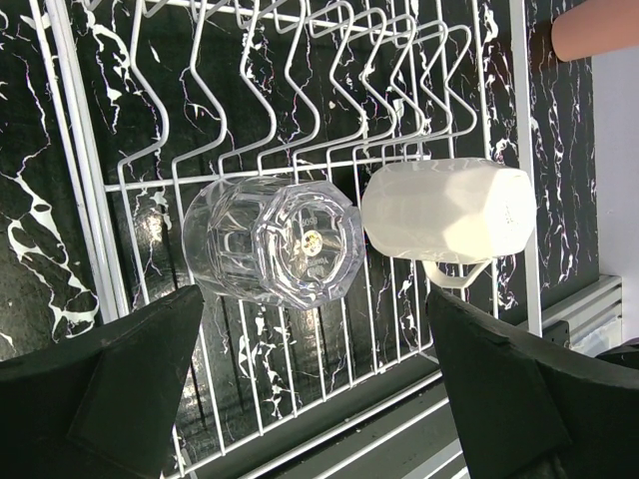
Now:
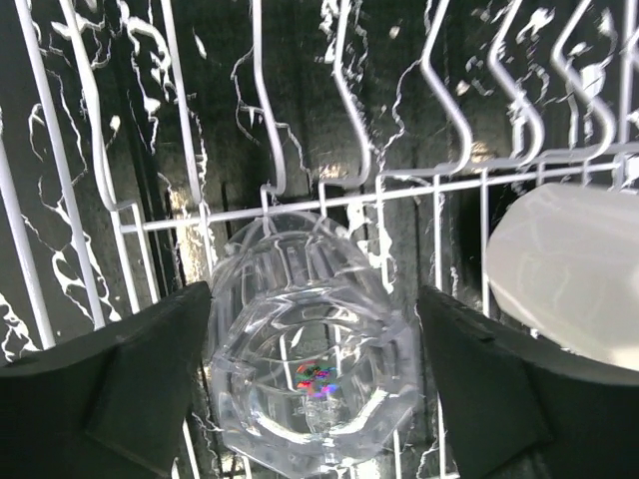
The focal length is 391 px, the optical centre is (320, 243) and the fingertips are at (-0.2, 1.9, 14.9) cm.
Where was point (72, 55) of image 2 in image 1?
[40, 45]
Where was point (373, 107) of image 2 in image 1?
[280, 112]
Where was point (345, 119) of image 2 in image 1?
[262, 117]
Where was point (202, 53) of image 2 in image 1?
[156, 59]
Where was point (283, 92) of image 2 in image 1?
[217, 95]
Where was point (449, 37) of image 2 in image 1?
[321, 73]
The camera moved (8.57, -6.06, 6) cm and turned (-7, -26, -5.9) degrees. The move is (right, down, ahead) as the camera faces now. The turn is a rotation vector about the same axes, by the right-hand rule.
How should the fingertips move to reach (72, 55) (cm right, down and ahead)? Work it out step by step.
In image 1: (40, 45)
Lens distortion: small
Corrected for the turn = (40, 45) rotated by (7, 26, 5.9) degrees = (264, 6)
Shift in x = 264 - 72 = 192 px
Pixels from centre = 264 - 320 = -56 px
Depth = (focal length * move right - pixels from centre * move ahead) / shift = (391 * 8.57 - (-56) * 6) / 192 = (3350.87 - (-336)) / 192 = 3686.87 / 192 = 19.2 cm
Right of the camera ≈ -12.4 cm
Down from the camera ≈ -9.4 cm
From the fingertips = (right, down, depth) - fingertips = (-12.4, -9.4, 19.2) - (-0.2, 1.9, 14.9) = (-12.2, -11.3, 4.3) cm
Would closing now pinch that exact spot? no
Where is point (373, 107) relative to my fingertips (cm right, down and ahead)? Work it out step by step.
In image 1: (280, 112)
Lens distortion: small
Corrected for the turn = (280, 112) rotated by (7, 26, 5.9) degrees = (485, 50)
Shift in x = 485 - 373 = 112 px
Pixels from centre = 485 - 320 = 165 px
Depth = (focal length * move right - pixels from centre * move ahead) / shift = (391 * 8.57 - 165 * 6) / 112 = (3350.87 - 990) / 112 = 2360.87 / 112 = 21.1 cm
Right of the camera = (x - centre x) * depth / focal length = (373 - 320) * 21.1 / 391 = 2.9 cm
Down from the camera = (y - centre y) * depth / focal length = (107 - 243) * 21.1 / 391 = -7.3 cm
From the fingertips = (right, down, depth) - fingertips = (2.9, -7.3, 21.1) - (-0.2, 1.9, 14.9) = (3.1, -9.2, 6.2) cm
Would closing now pinch that exact spot? no
